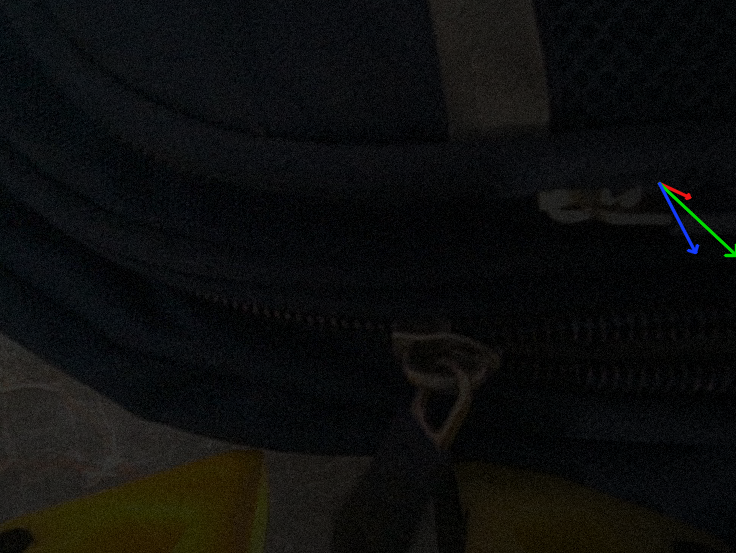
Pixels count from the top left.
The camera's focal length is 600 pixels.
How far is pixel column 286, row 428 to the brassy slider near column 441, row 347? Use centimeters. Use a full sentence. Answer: The direct distance between pixel column 286, row 428 and the brassy slider near column 441, row 347 works out to 3.3 centimeters.
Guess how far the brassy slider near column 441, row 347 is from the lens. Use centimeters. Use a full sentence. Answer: The camera is separated from the brassy slider near column 441, row 347 by 7.9 centimeters.
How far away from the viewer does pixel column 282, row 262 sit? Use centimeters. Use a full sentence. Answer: Looking through the camera, pixel column 282, row 262 is about 8.2 centimeters away.
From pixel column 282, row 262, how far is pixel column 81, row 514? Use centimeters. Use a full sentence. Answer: The distance separating pixel column 282, row 262 and pixel column 81, row 514 is roughly 4.0 centimeters.
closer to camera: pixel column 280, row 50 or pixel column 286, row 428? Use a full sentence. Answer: Between pixel column 286, row 428 and pixel column 280, row 50, the nearer to the camera turns out to be pixel column 280, row 50.
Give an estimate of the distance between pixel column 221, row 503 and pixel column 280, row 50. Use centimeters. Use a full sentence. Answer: A straight line from pixel column 221, row 503 to pixel column 280, row 50 would be 5.6 centimeters long.
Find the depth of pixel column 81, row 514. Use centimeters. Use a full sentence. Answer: Seen from the camera, pixel column 81, row 514 lies at a depth of 7.1 centimeters.
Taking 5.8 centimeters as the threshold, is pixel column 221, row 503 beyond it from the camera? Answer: yes
